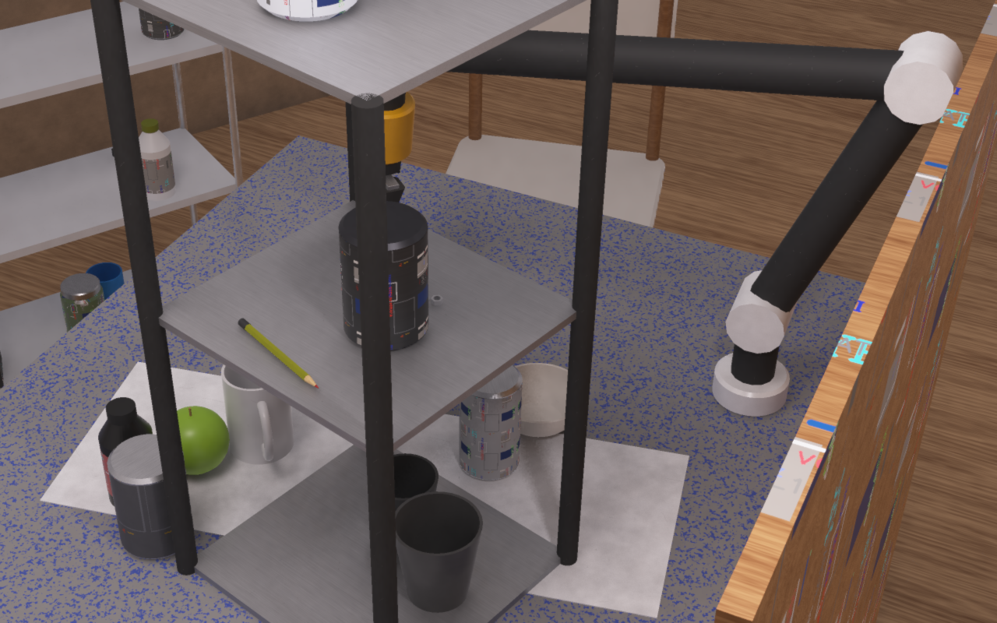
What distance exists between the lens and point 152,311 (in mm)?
1290

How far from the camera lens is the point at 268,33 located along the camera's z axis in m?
1.055

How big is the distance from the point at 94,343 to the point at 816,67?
0.910 meters

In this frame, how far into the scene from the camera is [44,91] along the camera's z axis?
7.977 feet

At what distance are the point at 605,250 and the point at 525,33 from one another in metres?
0.472

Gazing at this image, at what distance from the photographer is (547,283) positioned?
6.263 feet

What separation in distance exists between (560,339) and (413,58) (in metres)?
0.823

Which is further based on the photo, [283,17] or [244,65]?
[244,65]

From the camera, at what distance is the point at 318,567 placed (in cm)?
148.4

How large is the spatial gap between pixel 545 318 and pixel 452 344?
91mm

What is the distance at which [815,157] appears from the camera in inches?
158.92

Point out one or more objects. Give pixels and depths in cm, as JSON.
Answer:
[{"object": "cup", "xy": [438, 534], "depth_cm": 146.5}]

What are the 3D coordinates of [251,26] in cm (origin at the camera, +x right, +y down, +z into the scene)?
(-17.7, -20.5, 106.4)

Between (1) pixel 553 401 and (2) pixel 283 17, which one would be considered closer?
(2) pixel 283 17

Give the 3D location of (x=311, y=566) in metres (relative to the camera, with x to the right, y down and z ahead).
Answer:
(-0.188, 0.256, 1.485)

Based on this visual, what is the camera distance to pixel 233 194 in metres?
2.067

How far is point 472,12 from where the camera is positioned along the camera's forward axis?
1090 mm

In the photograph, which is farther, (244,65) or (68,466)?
(244,65)
